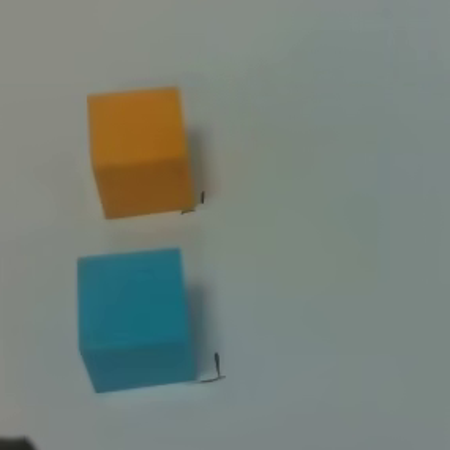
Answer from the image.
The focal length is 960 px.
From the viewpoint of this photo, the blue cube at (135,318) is 14.2 inches away.
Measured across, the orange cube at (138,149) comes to 1.6 inches.
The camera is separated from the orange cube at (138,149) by 15.9 inches.
